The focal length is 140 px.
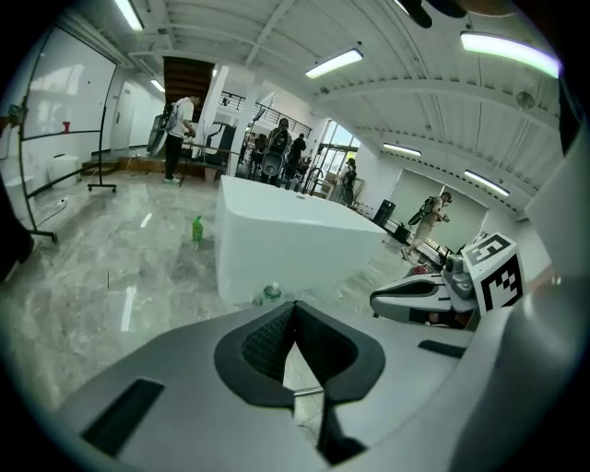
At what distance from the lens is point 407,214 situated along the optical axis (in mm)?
4778

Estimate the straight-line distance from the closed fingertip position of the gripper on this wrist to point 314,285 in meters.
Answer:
1.057

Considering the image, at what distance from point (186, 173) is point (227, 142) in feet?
4.370

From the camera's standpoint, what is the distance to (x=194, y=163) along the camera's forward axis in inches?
103.73

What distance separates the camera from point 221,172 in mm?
3261

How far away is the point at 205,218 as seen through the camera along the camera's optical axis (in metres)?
1.427

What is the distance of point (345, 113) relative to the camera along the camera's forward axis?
3473mm

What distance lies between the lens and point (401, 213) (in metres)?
4.932

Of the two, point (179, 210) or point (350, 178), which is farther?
point (350, 178)

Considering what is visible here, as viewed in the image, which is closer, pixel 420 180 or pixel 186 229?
pixel 186 229

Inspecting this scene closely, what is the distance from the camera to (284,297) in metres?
0.926

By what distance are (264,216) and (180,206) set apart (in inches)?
64.38

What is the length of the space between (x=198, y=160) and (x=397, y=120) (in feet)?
17.322

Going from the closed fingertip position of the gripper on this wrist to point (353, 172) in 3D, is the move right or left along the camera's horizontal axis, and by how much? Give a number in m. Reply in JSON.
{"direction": "right", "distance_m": 1.569}

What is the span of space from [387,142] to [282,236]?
537.8cm

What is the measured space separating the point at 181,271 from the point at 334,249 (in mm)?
1054

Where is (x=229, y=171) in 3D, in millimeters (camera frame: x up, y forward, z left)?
(1507, 3000, 1572)

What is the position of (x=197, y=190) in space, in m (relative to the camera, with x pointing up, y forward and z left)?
(0.764, 2.107, 1.703)

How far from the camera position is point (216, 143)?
3.002 m

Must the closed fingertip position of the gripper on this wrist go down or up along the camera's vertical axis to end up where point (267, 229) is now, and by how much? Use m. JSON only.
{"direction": "up", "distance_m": 0.073}

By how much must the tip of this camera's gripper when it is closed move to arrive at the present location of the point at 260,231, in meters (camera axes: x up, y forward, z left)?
(0.061, 0.457, 0.150)

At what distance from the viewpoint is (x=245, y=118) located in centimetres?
271.5

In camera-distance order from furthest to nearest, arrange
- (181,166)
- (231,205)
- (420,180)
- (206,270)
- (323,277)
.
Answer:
(420,180)
(181,166)
(323,277)
(206,270)
(231,205)

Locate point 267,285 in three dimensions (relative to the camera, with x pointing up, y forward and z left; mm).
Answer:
(-306, 788, 159)

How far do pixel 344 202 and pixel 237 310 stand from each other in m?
3.713

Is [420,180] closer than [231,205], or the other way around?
[231,205]

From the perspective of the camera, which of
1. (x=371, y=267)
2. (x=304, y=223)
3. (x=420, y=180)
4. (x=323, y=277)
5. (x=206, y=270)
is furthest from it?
(x=420, y=180)
